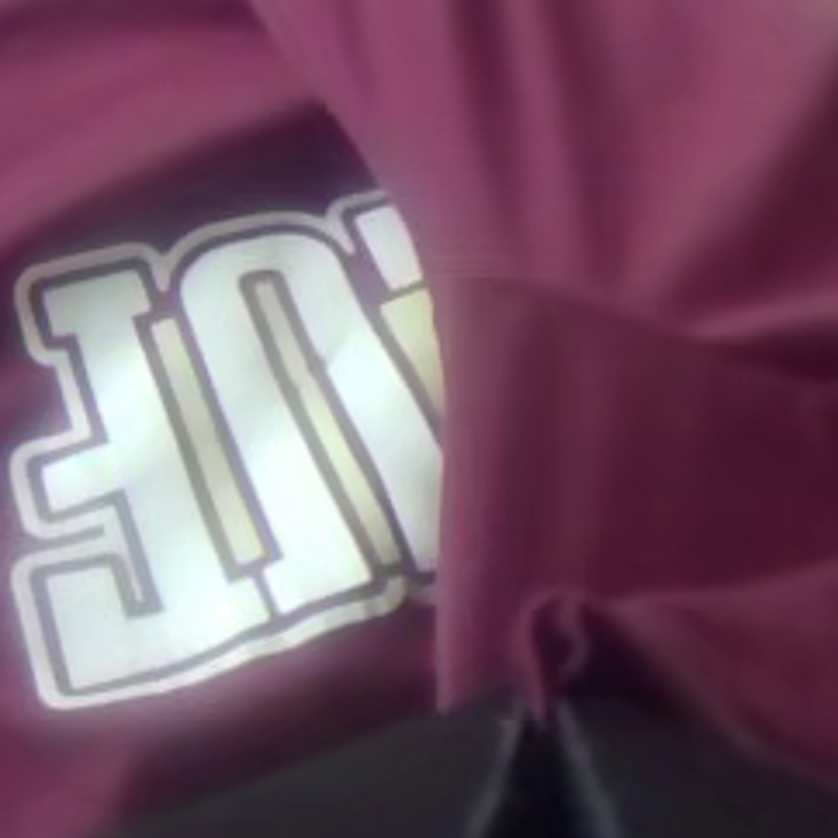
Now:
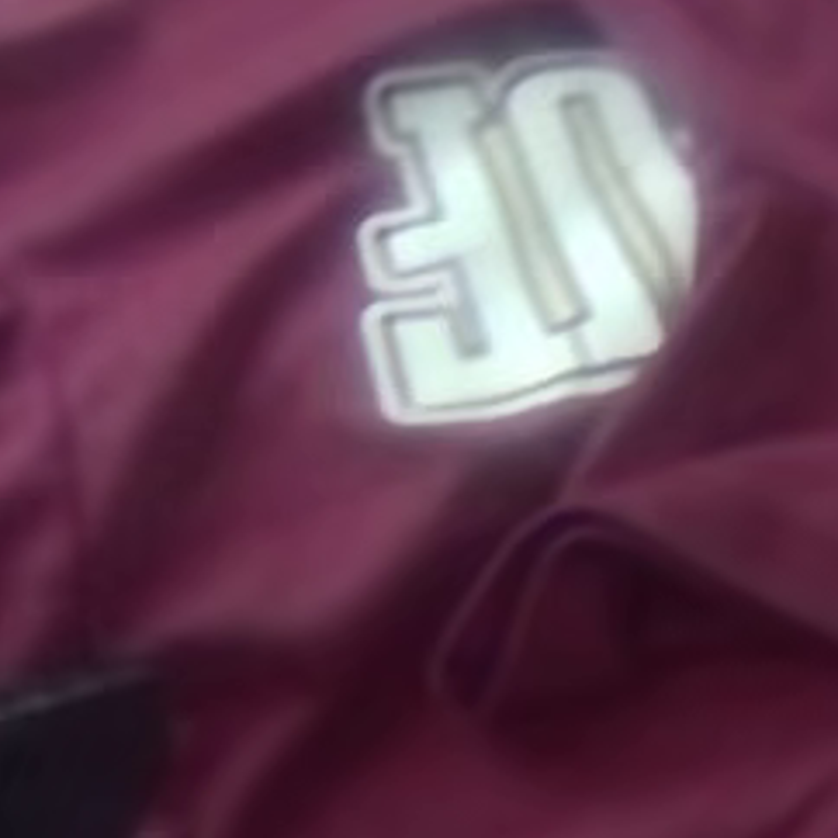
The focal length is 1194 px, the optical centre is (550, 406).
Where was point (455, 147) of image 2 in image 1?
[120, 349]
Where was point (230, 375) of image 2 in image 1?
out of view
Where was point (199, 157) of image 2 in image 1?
out of view
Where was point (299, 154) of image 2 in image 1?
out of view
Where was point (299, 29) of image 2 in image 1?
out of view
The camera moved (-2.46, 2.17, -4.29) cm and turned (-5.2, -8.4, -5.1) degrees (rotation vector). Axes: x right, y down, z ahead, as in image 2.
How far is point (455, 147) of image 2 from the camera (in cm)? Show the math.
Same point in image 1: (120, 349)
Lens distortion: too large to triangulate
Estimated depth: about 26.2 cm
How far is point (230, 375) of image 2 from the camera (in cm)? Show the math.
Same point in image 1: out of view, so can't triangulate
Estimated depth: about 22.0 cm
